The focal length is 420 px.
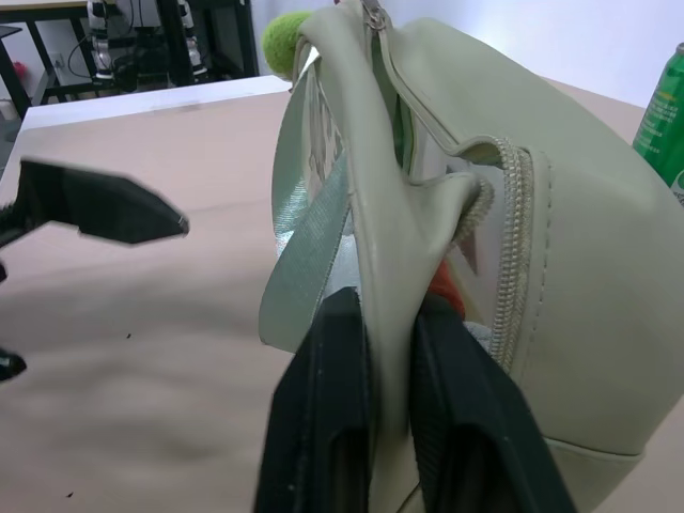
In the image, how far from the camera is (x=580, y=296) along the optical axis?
8.4 centimetres

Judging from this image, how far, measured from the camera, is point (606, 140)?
0.096m

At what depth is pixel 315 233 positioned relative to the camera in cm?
12.6

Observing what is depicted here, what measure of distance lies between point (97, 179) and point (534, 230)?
0.567 feet

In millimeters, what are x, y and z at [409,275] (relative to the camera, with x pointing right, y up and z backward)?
(13, -3, -75)

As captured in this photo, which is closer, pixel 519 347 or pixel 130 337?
pixel 519 347

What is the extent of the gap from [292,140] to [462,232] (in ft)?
0.499

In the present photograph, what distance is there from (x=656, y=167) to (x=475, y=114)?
0.196 metres

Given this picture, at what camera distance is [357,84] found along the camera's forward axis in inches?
4.07

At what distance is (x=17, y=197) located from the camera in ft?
0.616

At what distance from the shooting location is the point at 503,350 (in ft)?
0.277

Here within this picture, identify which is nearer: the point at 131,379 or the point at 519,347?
the point at 519,347

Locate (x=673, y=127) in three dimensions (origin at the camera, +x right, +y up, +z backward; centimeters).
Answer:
(18.5, 7.1, -22.8)

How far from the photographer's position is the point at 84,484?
18.2cm

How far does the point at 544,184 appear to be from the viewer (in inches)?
3.21

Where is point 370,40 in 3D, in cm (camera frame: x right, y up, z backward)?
(1.1, 7.0, -13.4)

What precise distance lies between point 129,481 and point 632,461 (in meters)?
0.188

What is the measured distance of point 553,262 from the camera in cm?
8.3

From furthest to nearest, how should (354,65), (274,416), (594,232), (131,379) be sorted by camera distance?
(131,379) > (354,65) > (594,232) > (274,416)

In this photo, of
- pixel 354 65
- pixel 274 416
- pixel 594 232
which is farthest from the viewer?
pixel 354 65

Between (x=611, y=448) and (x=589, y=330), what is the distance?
0.030 metres
